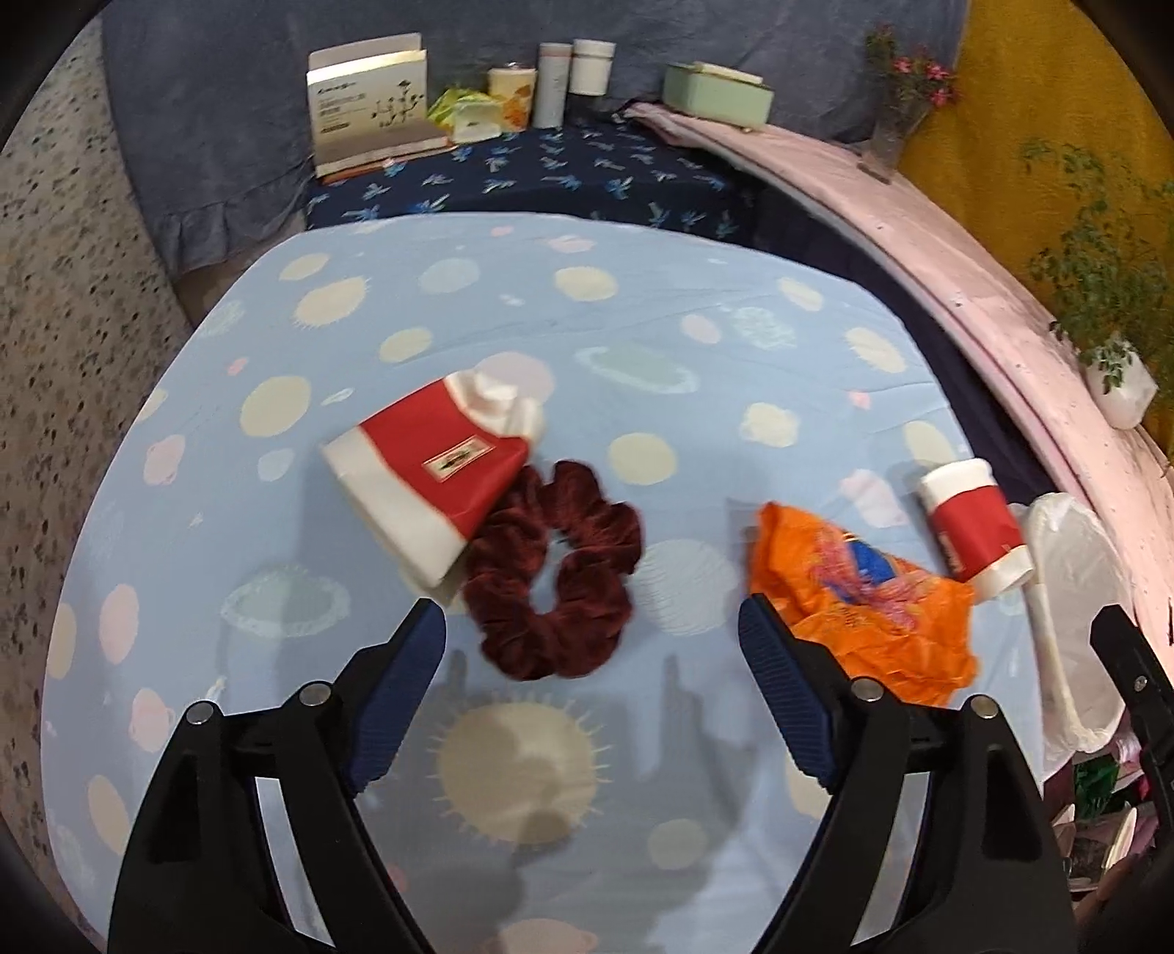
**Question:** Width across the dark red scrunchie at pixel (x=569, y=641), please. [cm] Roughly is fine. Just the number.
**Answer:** 6

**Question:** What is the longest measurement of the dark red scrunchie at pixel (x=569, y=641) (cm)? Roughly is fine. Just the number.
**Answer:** 9

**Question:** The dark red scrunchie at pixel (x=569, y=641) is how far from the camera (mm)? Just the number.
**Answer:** 161

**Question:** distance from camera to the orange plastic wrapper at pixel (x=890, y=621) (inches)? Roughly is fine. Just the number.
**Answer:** 7

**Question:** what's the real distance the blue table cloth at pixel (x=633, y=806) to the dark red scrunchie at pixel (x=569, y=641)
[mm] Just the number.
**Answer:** 74

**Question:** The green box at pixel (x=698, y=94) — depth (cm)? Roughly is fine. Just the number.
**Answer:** 59

